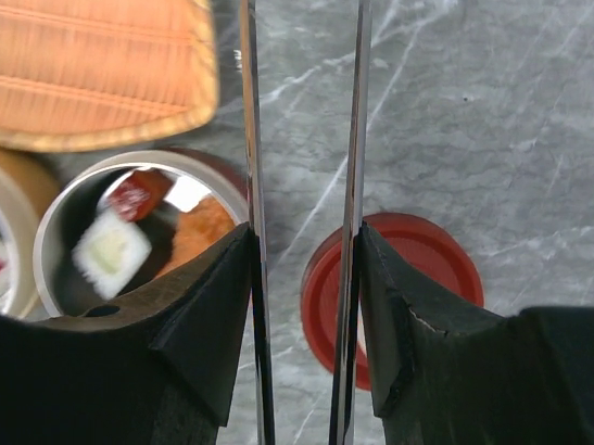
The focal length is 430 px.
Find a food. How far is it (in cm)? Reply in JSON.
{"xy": [139, 194], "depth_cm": 22.9}
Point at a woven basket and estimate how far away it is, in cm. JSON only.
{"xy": [90, 37], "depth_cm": 23.9}
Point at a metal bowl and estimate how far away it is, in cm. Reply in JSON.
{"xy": [66, 293], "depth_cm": 22.9}
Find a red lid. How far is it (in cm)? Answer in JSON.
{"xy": [428, 249], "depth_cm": 26.5}
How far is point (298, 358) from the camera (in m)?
0.290
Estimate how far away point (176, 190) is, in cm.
24.7
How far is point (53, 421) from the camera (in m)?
0.046
